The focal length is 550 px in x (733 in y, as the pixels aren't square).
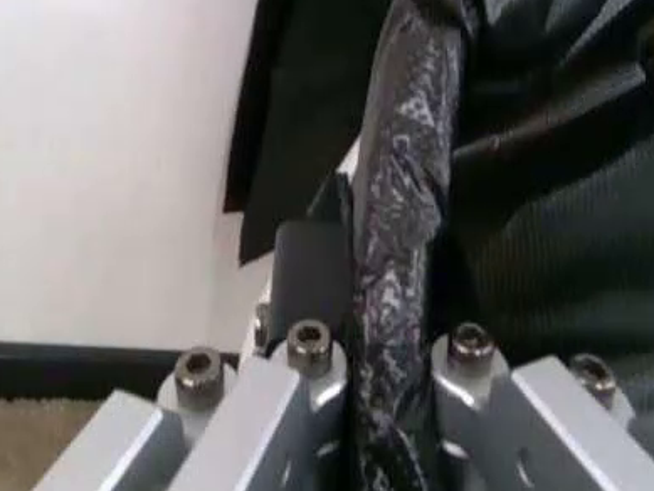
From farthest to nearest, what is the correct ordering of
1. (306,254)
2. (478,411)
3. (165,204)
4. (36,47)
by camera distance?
(165,204), (36,47), (306,254), (478,411)

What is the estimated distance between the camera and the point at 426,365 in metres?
0.10

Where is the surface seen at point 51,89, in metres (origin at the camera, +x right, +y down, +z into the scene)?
(-0.167, -0.071, 0.321)

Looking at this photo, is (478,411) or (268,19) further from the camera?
(268,19)

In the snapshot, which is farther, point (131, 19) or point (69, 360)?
point (69, 360)

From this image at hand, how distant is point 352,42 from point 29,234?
0.25 metres

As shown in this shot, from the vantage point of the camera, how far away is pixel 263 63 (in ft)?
1.04

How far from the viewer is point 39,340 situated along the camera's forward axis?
43.8 centimetres

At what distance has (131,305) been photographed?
1.456ft

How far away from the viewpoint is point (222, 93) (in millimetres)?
354

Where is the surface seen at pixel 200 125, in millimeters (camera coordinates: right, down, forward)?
(-85, -61, 364)

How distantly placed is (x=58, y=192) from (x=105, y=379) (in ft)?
0.54

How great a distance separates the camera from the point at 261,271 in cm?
46.3

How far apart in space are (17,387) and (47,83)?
0.23 meters

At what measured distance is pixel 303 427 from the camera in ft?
0.28

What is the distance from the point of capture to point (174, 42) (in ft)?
1.07

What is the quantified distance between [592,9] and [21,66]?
0.989ft
